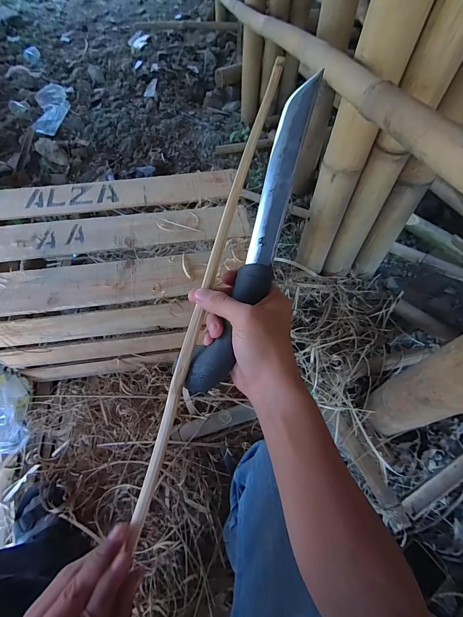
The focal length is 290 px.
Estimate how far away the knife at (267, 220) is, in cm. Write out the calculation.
Opposite edges: (322, 73), (204, 394)
True size across the view: about 37.0 cm
Size in pixels = sqrt((322 - 204)^2 + (394 - 73)^2) = 342 px
Distance = focal length * true size / size in pixels = 290 * 37.0 / 342 = 31.4 cm
